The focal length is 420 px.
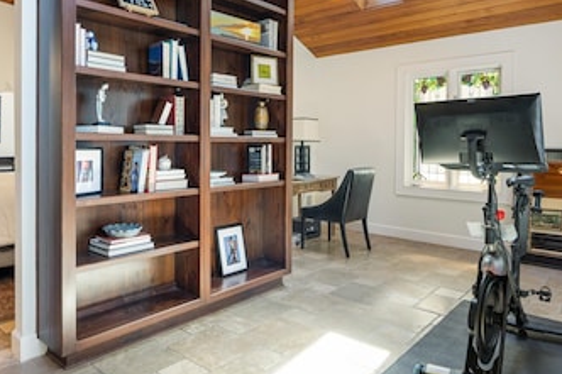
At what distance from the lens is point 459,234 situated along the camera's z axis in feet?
15.6

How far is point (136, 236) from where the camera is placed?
2.38 meters

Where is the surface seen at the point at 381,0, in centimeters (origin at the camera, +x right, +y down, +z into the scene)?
(106, -199, 441)

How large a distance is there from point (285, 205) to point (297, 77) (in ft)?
10.1

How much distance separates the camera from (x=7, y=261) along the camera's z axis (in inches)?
128

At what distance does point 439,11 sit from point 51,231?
4030 millimetres

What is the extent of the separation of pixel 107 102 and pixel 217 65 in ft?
3.02

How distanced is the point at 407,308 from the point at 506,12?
9.82 feet

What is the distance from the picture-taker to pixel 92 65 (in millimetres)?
2084

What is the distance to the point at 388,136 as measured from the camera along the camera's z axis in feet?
16.9

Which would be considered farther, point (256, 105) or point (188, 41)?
point (256, 105)

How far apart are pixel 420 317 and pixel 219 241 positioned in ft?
4.61

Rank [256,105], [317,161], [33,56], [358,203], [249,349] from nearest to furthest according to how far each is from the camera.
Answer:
[33,56]
[249,349]
[256,105]
[358,203]
[317,161]

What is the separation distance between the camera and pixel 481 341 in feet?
6.56

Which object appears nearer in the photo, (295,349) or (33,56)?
(33,56)

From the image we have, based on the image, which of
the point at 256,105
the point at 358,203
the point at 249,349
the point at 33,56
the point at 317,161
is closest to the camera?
the point at 33,56

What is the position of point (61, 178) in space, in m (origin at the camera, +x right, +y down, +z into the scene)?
(-1.05, -0.05, 1.96)

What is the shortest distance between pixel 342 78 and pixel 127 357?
426 centimetres

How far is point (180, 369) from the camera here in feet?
7.04

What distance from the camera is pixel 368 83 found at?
524cm

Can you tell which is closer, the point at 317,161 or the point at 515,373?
the point at 515,373

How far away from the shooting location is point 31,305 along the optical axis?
216cm

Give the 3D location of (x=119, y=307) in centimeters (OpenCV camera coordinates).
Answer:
(-96, 69, 251)
